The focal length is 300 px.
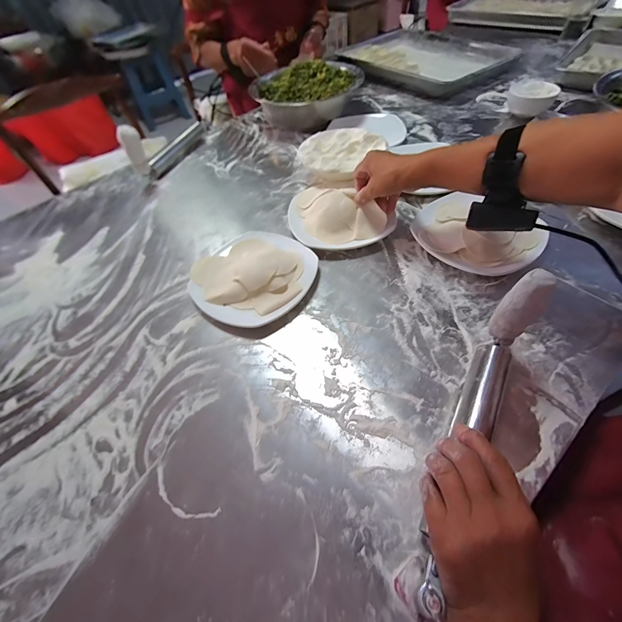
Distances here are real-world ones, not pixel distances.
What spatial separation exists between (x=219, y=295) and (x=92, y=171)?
2.974ft

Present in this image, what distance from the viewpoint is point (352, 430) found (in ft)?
1.079

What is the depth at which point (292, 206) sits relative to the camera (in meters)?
0.559

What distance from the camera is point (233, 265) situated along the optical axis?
0.471 m

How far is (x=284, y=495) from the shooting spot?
305 mm

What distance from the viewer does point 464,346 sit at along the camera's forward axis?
0.379 m

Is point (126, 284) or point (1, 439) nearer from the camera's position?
point (1, 439)

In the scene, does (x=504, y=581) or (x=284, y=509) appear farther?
(x=284, y=509)

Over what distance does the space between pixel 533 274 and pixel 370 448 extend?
0.234 metres

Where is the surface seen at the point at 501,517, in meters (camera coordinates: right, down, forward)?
(0.142, 0.154, 0.224)

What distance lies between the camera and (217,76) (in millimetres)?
1095

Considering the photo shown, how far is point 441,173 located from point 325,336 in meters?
0.258

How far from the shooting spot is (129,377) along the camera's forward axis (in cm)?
39.5

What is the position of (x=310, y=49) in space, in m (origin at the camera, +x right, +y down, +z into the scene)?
(-0.001, -0.763, 0.878)

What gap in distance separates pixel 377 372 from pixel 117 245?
1.731 ft

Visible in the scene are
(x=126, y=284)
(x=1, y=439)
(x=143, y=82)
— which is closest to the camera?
(x=1, y=439)

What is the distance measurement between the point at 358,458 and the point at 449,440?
0.309 feet

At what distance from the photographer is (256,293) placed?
0.436 meters

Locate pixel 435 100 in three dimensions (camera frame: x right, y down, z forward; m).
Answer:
(0.332, -0.562, 0.800)

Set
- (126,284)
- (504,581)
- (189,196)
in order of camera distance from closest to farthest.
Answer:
(504,581) < (126,284) < (189,196)

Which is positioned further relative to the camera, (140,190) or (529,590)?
(140,190)

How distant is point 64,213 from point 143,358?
0.473 metres

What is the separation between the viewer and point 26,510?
0.308 meters
